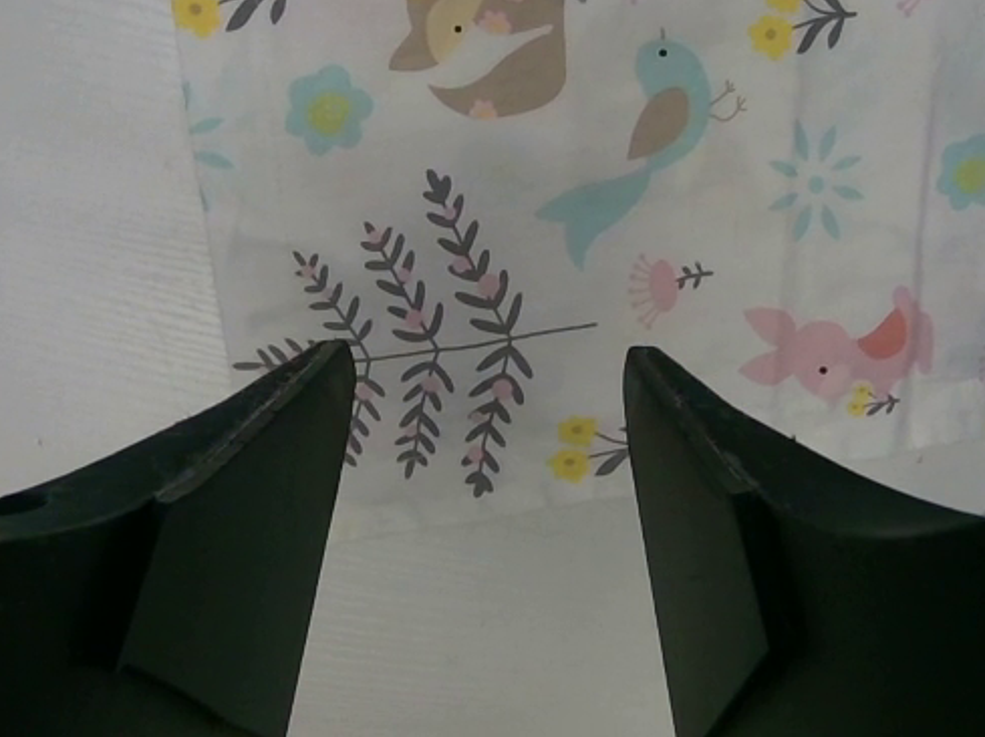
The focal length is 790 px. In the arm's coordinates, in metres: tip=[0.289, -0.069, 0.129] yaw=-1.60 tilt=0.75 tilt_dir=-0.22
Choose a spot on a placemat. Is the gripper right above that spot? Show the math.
Placemat: at (687, 79)
Where the gripper would land: (440, 270)
Gap right in the image ≈ 0.080 m
Gap up in the image ≈ 0.061 m
Image right, in the arm's axes = (cos(yaw), sin(yaw)) = (cos(-1.60), sin(-1.60)) = (-0.029, -1.000)
Image up, in the arm's axes = (-sin(yaw), cos(yaw)) = (1.000, -0.029)
Move = gap right · image right + gap up · image up = 0.080 · (-0.029, -1.000) + 0.061 · (1.000, -0.029) = (0.059, -0.082) m
New position = tip + move = (0.289, -0.069) + (0.059, -0.082) = (0.348, -0.151) m
Length of the move = √(0.059² + (-0.082)²) = 0.101 m
Lined up (within 0.02 m)? 0.101 ≥ 0.02, so no
